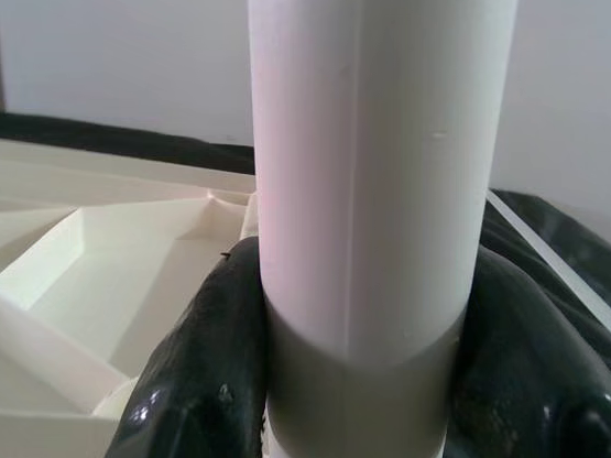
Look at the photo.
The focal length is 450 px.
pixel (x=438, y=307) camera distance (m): 0.06
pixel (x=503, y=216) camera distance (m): 0.45
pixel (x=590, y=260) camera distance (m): 0.39
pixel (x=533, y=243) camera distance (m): 0.40
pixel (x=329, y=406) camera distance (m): 0.07
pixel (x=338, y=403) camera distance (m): 0.07
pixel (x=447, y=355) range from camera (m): 0.07
